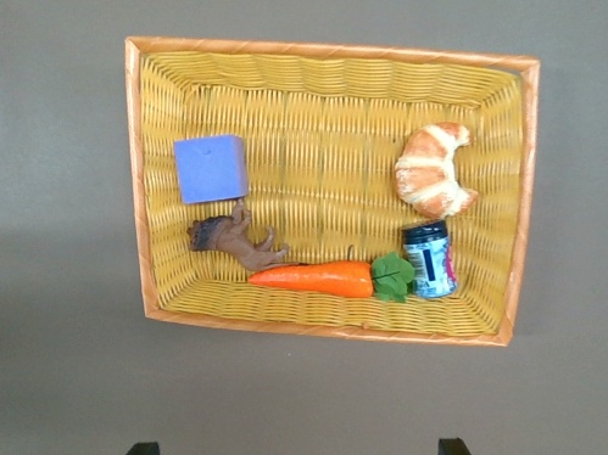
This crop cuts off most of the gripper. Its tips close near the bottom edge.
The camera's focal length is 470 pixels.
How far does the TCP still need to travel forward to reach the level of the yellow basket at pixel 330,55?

Approx. 0.306 m.

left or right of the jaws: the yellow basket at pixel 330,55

Right for the yellow basket at pixel 330,55.

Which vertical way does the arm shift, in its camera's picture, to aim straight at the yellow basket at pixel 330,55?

That's a move up.

